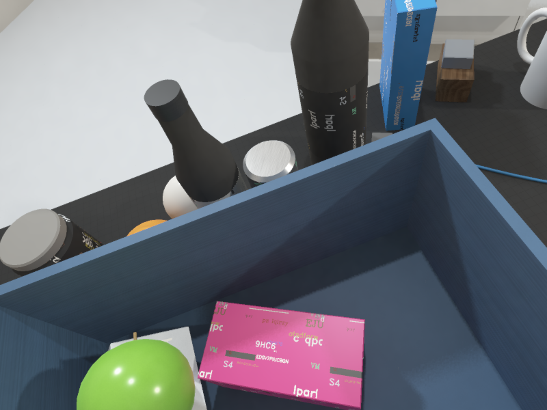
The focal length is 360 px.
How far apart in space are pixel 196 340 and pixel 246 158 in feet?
0.70

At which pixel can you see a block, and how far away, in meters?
(458, 54), 0.483 meters

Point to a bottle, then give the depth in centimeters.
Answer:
[193, 147], 32.0 centimeters

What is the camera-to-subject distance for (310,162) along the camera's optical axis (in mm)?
507

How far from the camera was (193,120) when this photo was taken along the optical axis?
0.31m

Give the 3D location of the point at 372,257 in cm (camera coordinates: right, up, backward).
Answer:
(11.4, -6.1, -41.9)

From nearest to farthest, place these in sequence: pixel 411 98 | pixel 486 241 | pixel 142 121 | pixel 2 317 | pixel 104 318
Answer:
1. pixel 486 241
2. pixel 2 317
3. pixel 104 318
4. pixel 411 98
5. pixel 142 121

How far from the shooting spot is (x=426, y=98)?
0.53 meters

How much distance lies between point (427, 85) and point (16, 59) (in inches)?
104.41

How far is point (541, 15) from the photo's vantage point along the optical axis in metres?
0.45

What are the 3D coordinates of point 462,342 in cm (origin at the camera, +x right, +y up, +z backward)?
(18.6, -13.6, -35.6)

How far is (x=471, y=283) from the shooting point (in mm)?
323

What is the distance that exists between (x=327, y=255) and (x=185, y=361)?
213mm

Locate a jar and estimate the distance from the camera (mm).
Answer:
[43, 241], 403 mm

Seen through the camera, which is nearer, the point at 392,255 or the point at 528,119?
the point at 392,255

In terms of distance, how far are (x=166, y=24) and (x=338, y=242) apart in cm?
220.0

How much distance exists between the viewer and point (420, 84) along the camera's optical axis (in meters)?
0.44

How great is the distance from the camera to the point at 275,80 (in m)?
1.70

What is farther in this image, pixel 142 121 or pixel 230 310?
pixel 142 121

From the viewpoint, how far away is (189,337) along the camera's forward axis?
33.7 cm

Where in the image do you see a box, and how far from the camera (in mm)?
[286, 354], 310 mm
